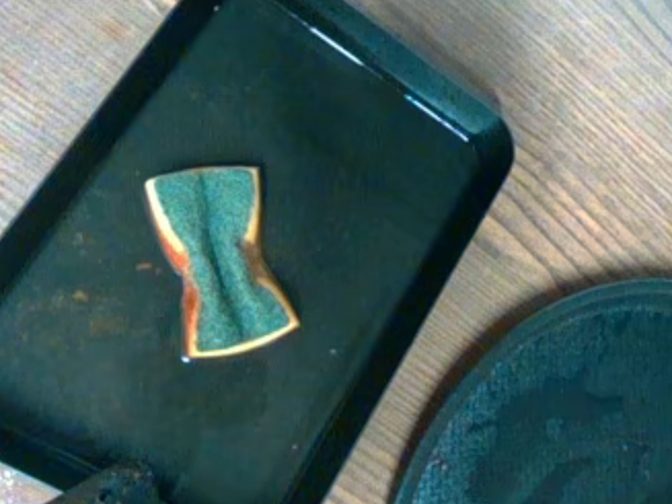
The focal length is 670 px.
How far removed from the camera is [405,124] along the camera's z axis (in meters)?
0.39

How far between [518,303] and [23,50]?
0.986ft

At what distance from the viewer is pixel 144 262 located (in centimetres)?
35.5

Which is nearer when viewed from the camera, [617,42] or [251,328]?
[251,328]

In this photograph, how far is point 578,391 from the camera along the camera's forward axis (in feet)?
1.30

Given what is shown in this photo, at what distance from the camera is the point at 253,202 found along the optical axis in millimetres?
343

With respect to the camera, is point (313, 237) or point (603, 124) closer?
point (313, 237)

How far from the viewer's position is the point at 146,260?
0.35m

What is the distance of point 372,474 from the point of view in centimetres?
37.1

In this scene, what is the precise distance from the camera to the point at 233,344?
1.104 ft

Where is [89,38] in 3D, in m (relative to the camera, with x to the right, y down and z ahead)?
(-0.125, -0.110, 0.362)

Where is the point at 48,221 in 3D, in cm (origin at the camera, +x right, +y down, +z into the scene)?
(-13.6, -1.5, 33.9)

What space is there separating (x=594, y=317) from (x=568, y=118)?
0.425 ft

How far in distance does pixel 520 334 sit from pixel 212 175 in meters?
0.19

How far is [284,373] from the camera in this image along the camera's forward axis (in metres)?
0.36

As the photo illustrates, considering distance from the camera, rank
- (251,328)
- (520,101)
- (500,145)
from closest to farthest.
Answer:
(251,328) < (500,145) < (520,101)

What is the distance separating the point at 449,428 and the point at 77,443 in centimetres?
19.3

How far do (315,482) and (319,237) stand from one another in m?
0.13

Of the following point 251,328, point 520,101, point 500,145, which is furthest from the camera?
point 520,101

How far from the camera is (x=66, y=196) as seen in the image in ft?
1.12

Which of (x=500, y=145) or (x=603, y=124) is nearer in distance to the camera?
(x=500, y=145)

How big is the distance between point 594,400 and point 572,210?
4.73 inches

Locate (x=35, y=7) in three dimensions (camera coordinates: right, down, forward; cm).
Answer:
(-14.9, -12.3, 35.9)
